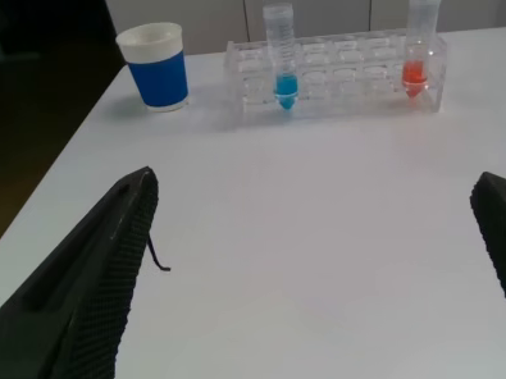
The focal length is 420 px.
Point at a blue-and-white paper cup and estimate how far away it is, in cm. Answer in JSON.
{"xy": [150, 44], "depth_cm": 46.6}
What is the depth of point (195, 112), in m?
0.519
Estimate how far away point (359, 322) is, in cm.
27.6
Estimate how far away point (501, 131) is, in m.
0.428
